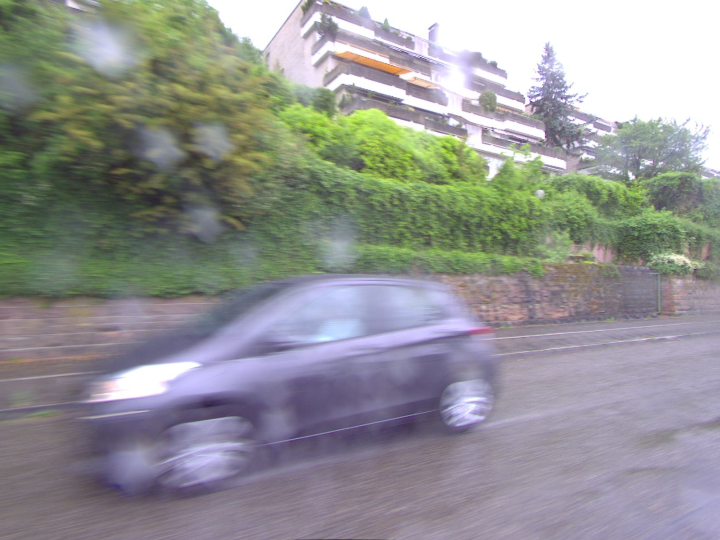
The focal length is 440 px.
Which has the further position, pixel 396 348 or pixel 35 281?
pixel 35 281

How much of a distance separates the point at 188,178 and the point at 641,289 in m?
17.1

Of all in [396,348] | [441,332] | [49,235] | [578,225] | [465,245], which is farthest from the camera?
[578,225]

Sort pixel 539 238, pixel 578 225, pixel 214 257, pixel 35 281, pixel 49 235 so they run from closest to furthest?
pixel 35 281
pixel 49 235
pixel 214 257
pixel 539 238
pixel 578 225

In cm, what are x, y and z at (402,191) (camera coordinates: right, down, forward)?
(113, -204, 1202)

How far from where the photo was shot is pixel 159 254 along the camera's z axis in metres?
8.55

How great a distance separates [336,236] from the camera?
1108cm

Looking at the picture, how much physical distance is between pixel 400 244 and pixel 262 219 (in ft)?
13.2

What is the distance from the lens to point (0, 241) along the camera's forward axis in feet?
23.7

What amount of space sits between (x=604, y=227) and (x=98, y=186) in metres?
20.0

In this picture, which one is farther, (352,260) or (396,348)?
(352,260)

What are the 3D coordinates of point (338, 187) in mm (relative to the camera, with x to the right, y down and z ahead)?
(-541, -1952, 10897)

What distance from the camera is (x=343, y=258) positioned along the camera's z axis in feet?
33.9

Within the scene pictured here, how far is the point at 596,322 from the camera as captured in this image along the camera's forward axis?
1399 centimetres

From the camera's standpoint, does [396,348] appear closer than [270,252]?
Yes

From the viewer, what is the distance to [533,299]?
14.1 m

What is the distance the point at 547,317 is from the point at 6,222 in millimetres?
13858

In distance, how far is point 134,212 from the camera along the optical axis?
7.99 m

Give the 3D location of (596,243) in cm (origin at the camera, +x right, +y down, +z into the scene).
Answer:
(1061, -113, 2030)

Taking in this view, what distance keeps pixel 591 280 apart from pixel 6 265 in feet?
54.0

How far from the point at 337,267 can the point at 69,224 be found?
5.36m

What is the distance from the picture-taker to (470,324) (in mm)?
4518

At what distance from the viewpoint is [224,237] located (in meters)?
9.27
